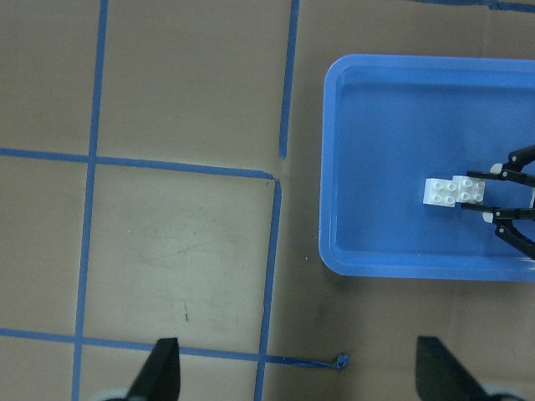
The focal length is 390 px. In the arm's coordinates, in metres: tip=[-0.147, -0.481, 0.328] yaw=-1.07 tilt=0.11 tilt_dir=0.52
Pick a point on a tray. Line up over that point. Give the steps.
Tray: at (376, 209)
Going straight down, the gripper lands at: (282, 246)
Offset right in the image ≈ 0.121 m
Offset up in the image ≈ 0.046 m
Image right, in the arm's axes = (cos(yaw), sin(yaw)) = (cos(-1.07), sin(-1.07)) = (0.480, -0.877)
Image up, in the arm's axes = (-sin(yaw), cos(yaw)) = (0.877, 0.480)
Move = offset right × image right + offset up × image up = 0.121 × (0.480, -0.877) + 0.046 × (0.877, 0.480) = (0.098, -0.084) m
New position = tip + move = (-0.147, -0.481) + (0.098, -0.084) = (-0.049, -0.565) m
Distance to move = √(0.098² + (-0.084)²) = 0.129 m
Lined up to begin with (within 0.02 m)? 0.129 ≥ 0.02, so no
